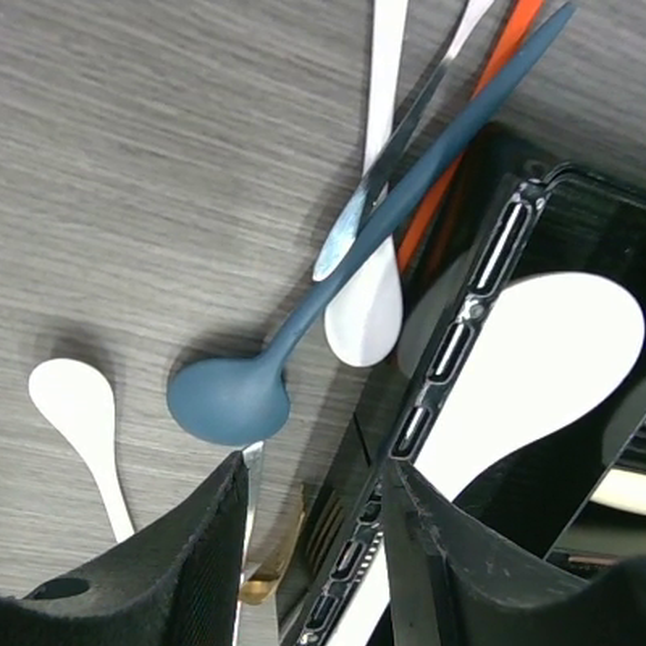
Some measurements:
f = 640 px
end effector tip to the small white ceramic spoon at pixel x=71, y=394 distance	4.0 inches.
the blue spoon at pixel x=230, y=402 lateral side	Left.
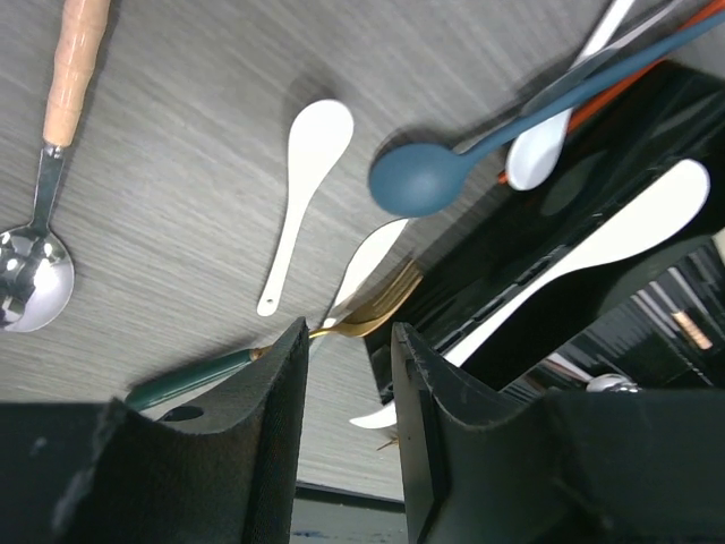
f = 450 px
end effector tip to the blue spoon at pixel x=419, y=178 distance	3.4 inches.
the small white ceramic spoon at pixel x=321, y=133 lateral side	Left.
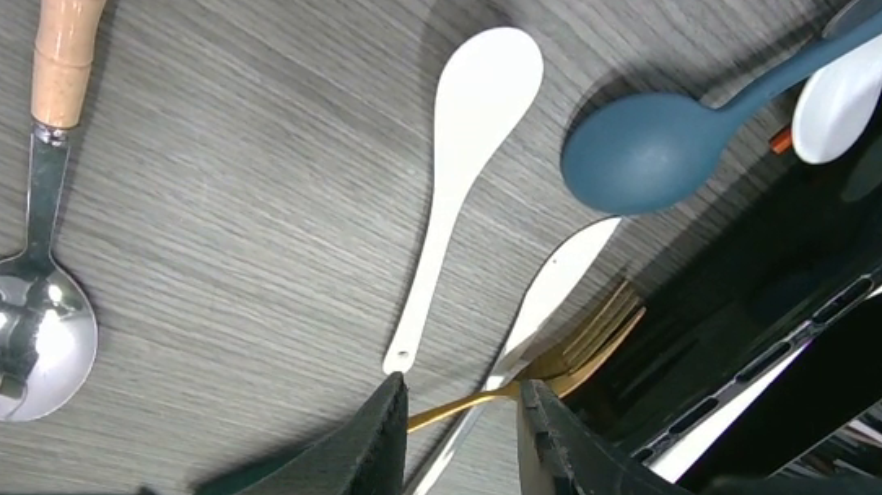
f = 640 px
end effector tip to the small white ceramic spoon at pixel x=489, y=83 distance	2.9 inches.
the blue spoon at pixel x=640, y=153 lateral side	Right.
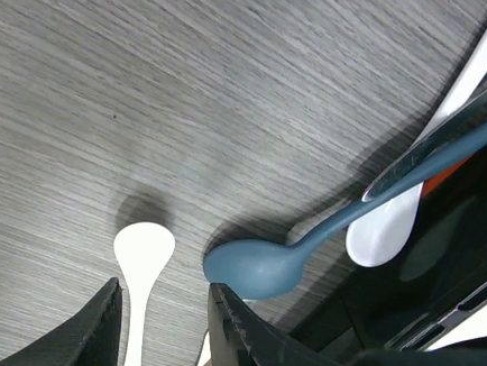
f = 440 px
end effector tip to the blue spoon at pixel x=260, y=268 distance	2.1 inches.
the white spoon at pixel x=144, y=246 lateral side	Left.
